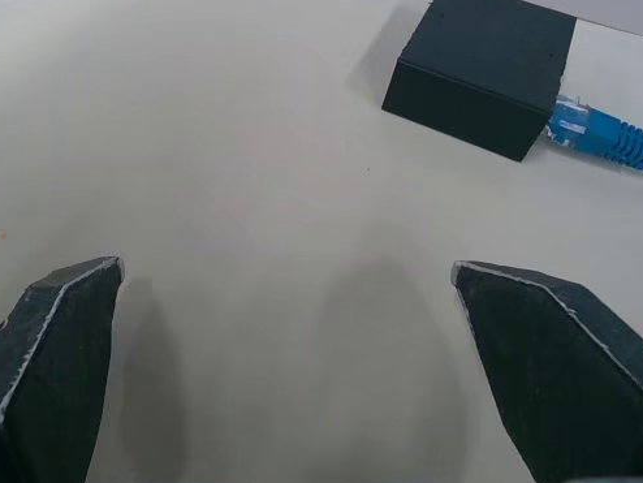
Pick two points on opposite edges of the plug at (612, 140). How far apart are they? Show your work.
Real size: about 1.2 cm
Edges: (604, 159), (621, 119)
Size in pixels = sqrt((621 - 604)^2 + (159 - 119)^2) = 43 px
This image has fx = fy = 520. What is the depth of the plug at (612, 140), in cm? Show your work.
Distance = focal length * real size / size in pixels = 520 * 1.2 / 43 = 14.5 cm
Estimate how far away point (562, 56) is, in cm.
15.0
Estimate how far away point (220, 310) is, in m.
0.109
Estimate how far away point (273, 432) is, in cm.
9.4
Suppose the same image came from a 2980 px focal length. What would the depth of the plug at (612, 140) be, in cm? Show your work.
Distance = focal length * real size / size in pixels = 2980 * 1.2 / 43 = 83.2 cm
